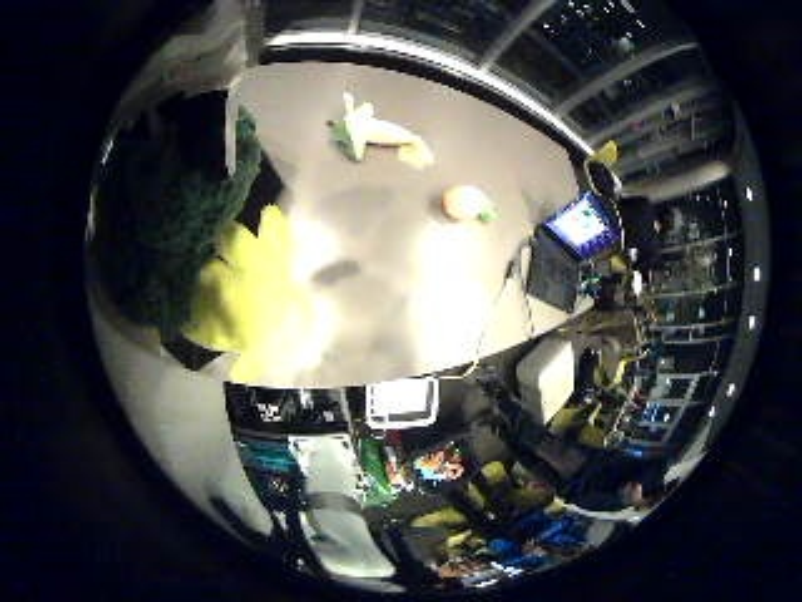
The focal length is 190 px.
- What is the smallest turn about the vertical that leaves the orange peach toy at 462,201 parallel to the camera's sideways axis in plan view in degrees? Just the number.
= 9
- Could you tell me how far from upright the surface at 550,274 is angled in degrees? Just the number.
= 90
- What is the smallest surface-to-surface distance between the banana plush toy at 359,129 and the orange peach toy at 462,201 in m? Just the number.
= 0.102
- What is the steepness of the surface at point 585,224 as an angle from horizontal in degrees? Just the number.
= 68
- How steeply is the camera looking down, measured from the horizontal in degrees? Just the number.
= 74
